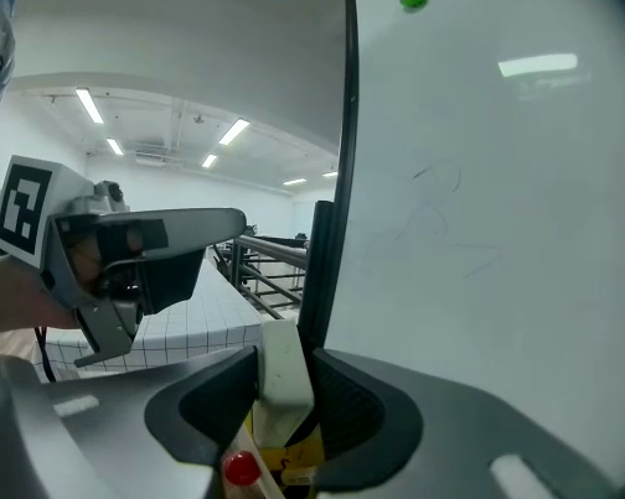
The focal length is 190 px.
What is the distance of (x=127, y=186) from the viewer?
3.779 m

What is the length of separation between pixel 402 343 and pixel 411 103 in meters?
0.192

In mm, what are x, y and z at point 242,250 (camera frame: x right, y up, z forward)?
(-572, -7, 1463)

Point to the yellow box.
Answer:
(300, 452)

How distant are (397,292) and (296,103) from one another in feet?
7.085

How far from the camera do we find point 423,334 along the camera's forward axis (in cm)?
11.9

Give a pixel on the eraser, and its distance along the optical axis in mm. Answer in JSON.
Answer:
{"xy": [282, 373], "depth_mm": 86}

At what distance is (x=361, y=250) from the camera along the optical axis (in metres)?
0.167

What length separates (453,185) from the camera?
0.108 meters

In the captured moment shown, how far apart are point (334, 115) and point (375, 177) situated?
2307mm

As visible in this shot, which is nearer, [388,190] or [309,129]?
[388,190]

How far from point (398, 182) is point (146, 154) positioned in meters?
6.228

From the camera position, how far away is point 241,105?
1.404m

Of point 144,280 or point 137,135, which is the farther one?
point 137,135

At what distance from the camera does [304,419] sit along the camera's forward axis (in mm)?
75

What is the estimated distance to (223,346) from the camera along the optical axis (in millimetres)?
594

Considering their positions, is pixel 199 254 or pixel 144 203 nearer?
pixel 199 254

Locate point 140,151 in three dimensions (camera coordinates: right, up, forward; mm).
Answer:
(-4498, 2726, 3508)

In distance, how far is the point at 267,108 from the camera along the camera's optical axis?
59.78 inches
